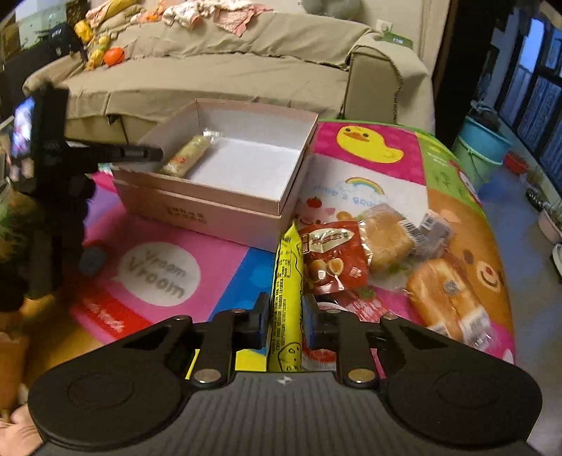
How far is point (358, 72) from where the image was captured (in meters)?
0.646

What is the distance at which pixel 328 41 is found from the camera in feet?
3.431

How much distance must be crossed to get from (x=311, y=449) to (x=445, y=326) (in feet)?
0.657

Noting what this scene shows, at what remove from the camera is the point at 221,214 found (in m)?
0.229

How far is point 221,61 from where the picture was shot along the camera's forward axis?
1031mm

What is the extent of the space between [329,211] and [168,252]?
0.184 m

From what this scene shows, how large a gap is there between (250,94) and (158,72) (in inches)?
24.63

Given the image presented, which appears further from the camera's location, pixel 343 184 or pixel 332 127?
pixel 332 127

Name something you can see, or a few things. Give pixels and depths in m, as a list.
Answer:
- long yellow snack packet [287,281]: 0.140 m
- red snack bag [332,260]: 0.217 m
- play mat [169,267]: 0.236 m
- wrapped bread loaf [446,295]: 0.195 m
- wrapped square cake [386,239]: 0.230 m

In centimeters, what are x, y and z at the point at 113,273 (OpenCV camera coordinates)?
(-17.3, 3.7, 22.3)

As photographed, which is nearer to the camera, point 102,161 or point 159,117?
point 102,161

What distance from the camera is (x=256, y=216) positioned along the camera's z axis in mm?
220

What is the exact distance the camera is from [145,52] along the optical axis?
127.5cm

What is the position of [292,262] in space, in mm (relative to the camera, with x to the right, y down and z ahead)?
(5, 15, 149)

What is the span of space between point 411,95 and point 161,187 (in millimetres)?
734

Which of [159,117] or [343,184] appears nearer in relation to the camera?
[343,184]

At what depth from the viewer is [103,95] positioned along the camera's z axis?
94.2 centimetres

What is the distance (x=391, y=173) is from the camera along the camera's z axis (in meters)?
0.365
